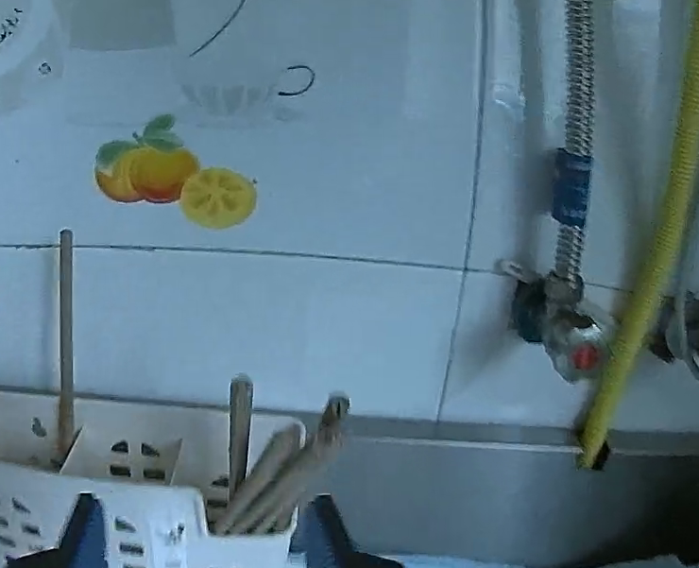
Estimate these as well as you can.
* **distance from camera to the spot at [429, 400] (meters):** 0.393
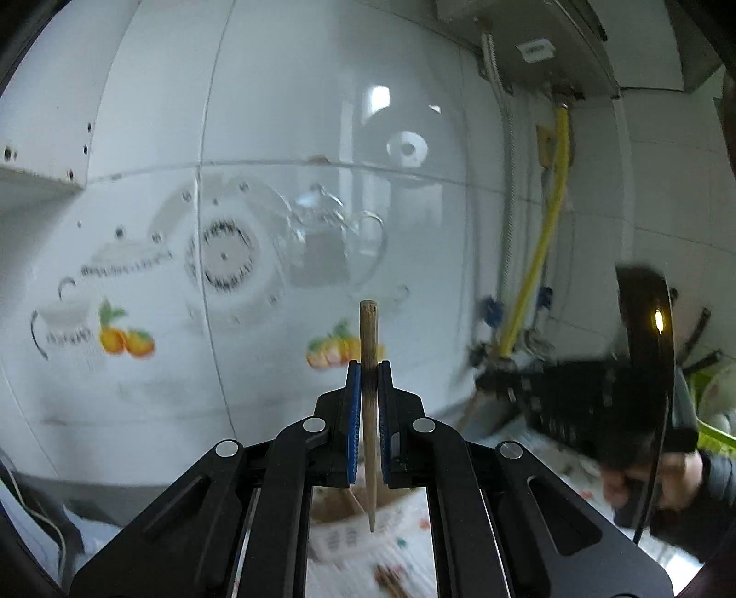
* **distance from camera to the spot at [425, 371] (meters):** 0.397
